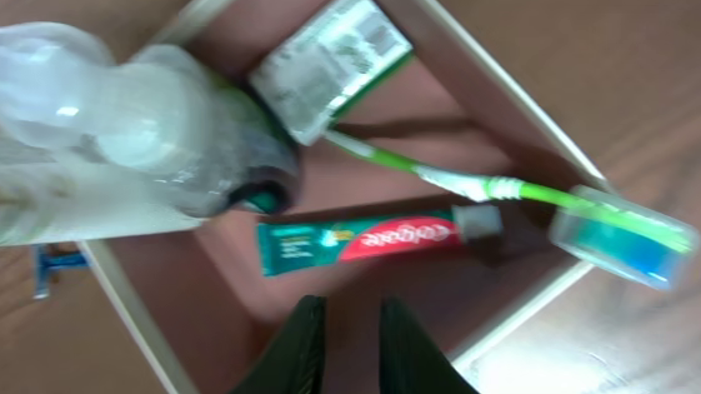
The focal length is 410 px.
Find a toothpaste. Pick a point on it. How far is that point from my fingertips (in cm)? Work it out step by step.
Where the fingertips would meet: at (337, 315), depth ≈ 9.5 cm
Toothpaste: at (301, 245), depth ≈ 24.6 cm
Ahead = object depth − fingertip depth = 24.6 − 9.5 = 15.1 cm
Right of the fingertips ≈ -2.3 cm
Down from the fingertips ≈ 1.1 cm
Distance = √(ahead² + right² + down²) = √(15.1² + (-2.3)² + 1.1²) = 15.3 cm
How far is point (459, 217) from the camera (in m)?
0.225
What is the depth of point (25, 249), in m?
0.302
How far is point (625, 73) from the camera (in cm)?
23.0
